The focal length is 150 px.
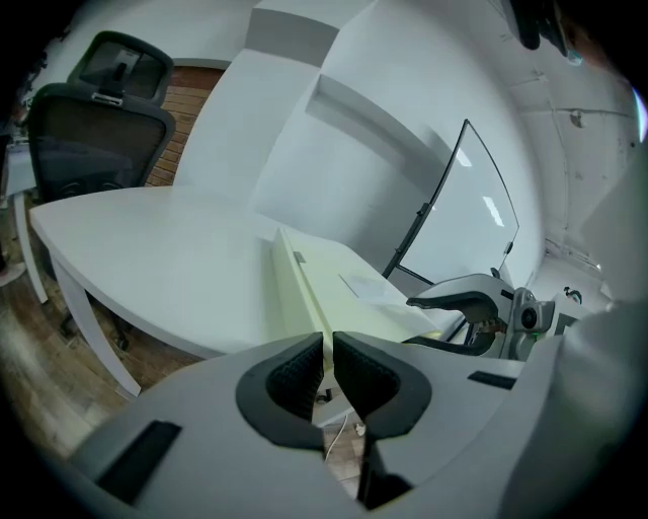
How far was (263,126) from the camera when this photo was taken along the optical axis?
1.553 ft

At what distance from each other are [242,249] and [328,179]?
25.64 inches

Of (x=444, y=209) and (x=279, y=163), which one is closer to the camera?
(x=444, y=209)

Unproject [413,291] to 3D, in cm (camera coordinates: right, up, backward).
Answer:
(74.2, -27.7, -113.6)

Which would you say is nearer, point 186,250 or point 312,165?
point 186,250

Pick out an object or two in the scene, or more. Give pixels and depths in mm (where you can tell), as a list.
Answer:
- walls (334, 131): 664 mm
- black office chair (100, 137)

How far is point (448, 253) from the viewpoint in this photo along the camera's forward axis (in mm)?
703

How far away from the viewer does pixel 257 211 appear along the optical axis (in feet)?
2.530

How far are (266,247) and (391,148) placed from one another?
88.9 centimetres

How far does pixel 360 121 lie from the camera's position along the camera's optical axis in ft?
2.140

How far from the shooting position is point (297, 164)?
2.327ft

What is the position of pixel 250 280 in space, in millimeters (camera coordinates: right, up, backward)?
(-110, -34, -217)

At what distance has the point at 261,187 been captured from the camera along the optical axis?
2.378 ft

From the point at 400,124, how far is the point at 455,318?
2.053 metres

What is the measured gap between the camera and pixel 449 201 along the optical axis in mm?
589

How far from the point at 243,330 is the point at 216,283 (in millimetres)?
79

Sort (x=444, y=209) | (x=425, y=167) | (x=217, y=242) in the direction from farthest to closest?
(x=425, y=167)
(x=444, y=209)
(x=217, y=242)

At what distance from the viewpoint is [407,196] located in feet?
2.789
